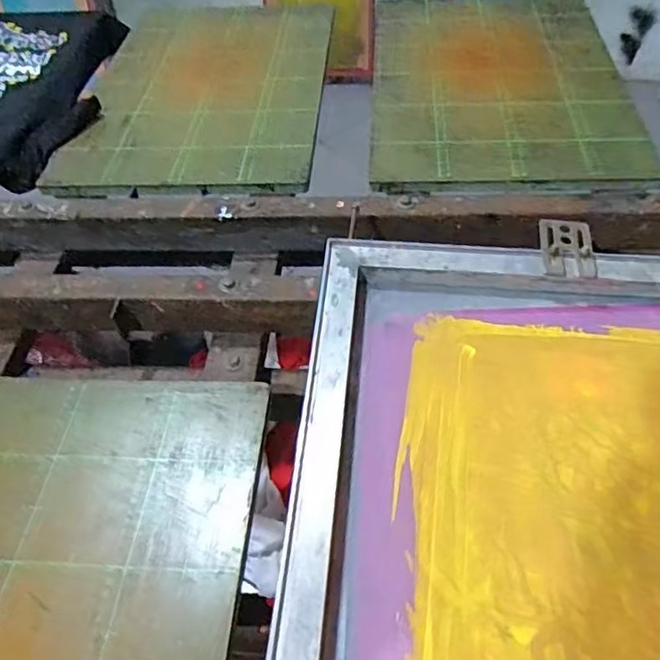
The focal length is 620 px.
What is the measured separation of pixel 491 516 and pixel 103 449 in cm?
36.9

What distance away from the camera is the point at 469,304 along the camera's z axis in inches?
24.44

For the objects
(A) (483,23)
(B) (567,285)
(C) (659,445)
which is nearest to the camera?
(C) (659,445)

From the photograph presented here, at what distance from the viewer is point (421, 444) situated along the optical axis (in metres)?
0.53

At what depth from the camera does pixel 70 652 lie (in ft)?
1.60

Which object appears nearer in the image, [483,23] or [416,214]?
[416,214]

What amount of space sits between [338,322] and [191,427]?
18.1cm

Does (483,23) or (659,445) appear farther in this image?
(483,23)

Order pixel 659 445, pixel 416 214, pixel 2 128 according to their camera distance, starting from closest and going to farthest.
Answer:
1. pixel 659 445
2. pixel 416 214
3. pixel 2 128

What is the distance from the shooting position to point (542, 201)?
74.8cm

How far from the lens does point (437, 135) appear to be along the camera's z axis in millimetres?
899

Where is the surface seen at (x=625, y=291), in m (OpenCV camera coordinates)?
(0.292, -0.038, 0.605)

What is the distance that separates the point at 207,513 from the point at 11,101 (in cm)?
84.7

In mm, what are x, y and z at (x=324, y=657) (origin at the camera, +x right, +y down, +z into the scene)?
(-4, 231, 439)

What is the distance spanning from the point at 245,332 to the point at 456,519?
32.2 cm

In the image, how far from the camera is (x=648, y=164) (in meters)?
0.83

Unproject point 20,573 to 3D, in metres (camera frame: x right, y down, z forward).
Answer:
(-0.260, 0.205, 0.525)

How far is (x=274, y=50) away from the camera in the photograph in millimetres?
1080

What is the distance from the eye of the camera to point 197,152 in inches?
35.55

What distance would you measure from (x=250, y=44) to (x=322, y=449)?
0.85 m

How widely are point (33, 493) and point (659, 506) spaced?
0.55 m

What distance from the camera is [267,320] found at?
68.8 centimetres

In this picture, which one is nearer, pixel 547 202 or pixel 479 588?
pixel 479 588
